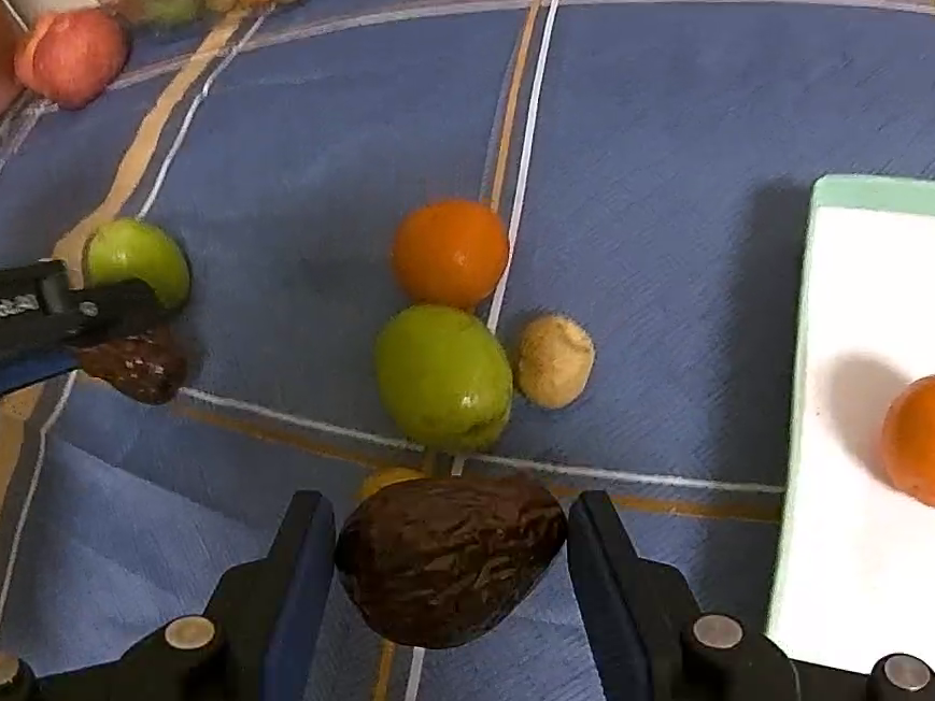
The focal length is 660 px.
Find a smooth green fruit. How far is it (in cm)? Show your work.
Location: (444, 378)
Endpoints: (444, 306), (444, 449)
Span in the image = 449 - 306 = 143 px
Actual span ≈ 4.1 cm
Depth = focal length × actual span / span in the image = 660 × 4.1 / 143 = 18.9 cm
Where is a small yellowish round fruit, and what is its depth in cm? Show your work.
Location: (557, 354)
Endpoints: (539, 405), (566, 316)
Span in the image = √((566 - 539)² + (405 - 316)²) = 93 px
Actual span ≈ 2.7 cm
Depth = focal length × actual span / span in the image = 660 × 2.7 / 93 = 19.2 cm
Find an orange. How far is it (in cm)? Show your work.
Location: (450, 247)
Endpoints: (392, 244), (506, 260)
Span in the image = √((506 - 392)² + (260 - 244)²) = 115 px
Actual span ≈ 3.7 cm
Depth = focal length × actual span / span in the image = 660 × 3.7 / 115 = 21.2 cm
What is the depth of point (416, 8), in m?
0.324
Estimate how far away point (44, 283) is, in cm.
16.6
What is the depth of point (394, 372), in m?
0.187
